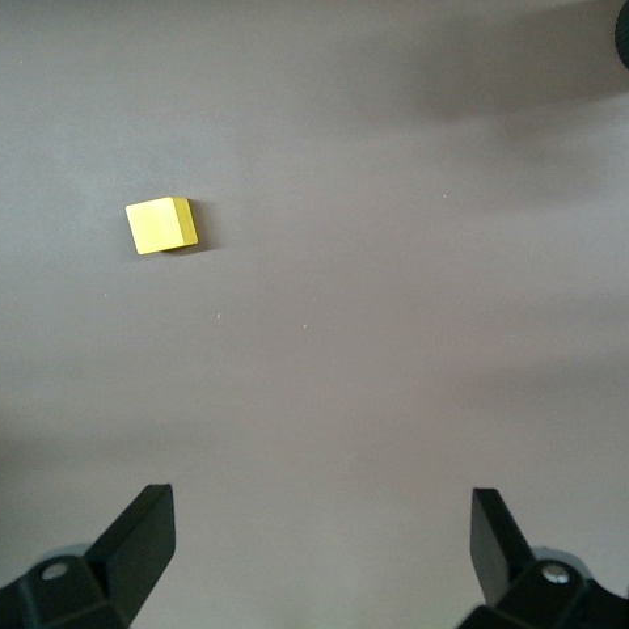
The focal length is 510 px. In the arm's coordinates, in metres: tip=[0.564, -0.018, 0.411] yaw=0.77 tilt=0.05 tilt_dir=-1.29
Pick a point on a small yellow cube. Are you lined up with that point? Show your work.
Small yellow cube: pixel (161, 222)
Going straight down, the gripper lands at: (356, 310)
Error right in the image ~ -0.193 m
Error up in the image ~ 0.100 m
Image right, in the arm's axes = (cos(yaw), sin(yaw)) = (cos(0.77), sin(0.77)) = (0.718, 0.696)
Image up, in the arm's axes = (-sin(yaw), cos(yaw)) = (-0.696, 0.718)
Move = error right * image right + error up * image up = -0.193 * (0.718, 0.696) + 0.100 * (-0.696, 0.718) = (-0.208, -0.063) m
Goal = tip + move = (0.564, -0.018) + (-0.208, -0.063) = (0.356, -0.081) m
Length of the move = sqrt((-0.208)**2 + (-0.063)**2) = 0.217 m
Lined up (within 0.02 m)? 0.217 >= 0.02, so no
